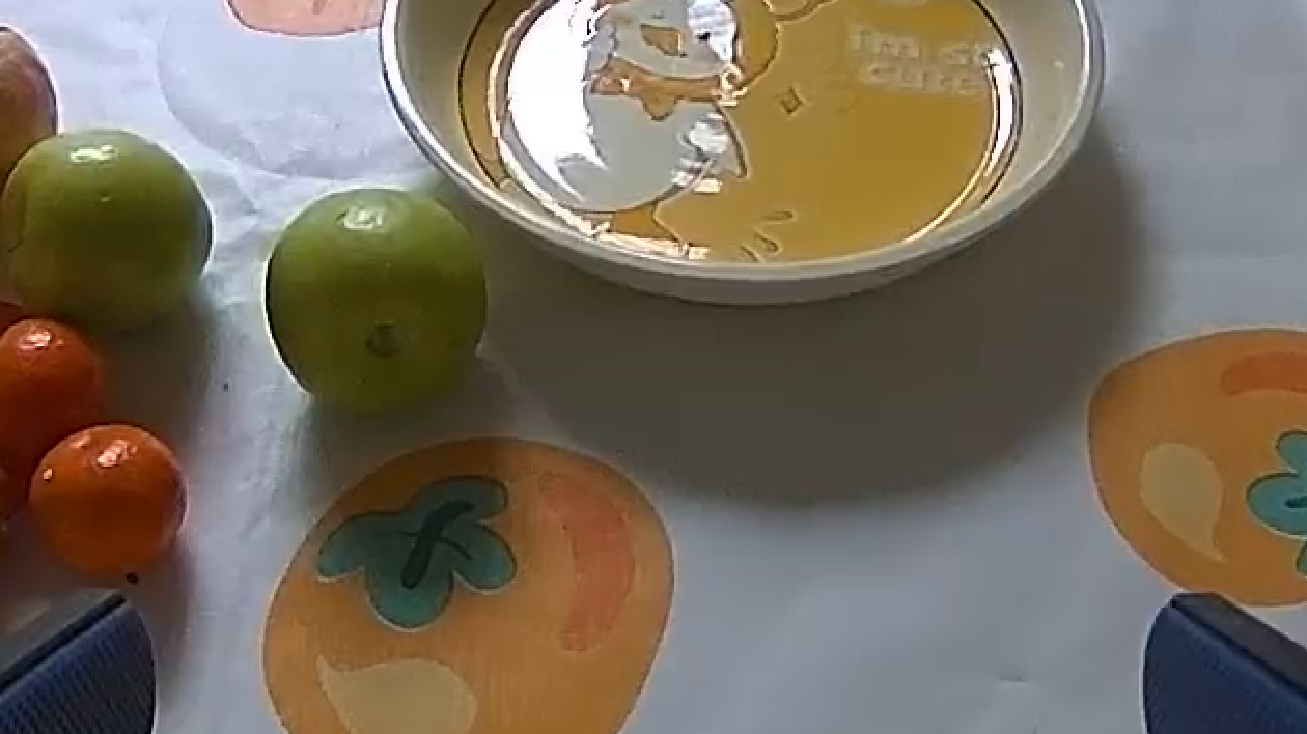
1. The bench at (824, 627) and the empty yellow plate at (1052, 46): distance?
Approx. 7.3 in.
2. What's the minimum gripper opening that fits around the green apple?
Approx. 2.1 in.
